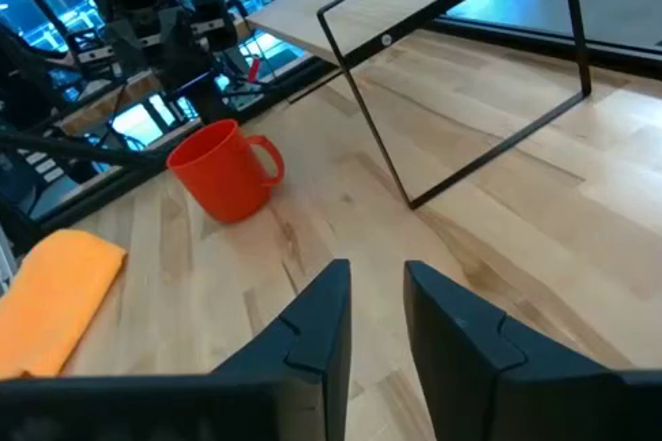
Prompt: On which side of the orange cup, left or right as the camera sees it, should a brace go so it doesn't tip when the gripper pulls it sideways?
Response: right

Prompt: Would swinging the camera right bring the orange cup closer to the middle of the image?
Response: no

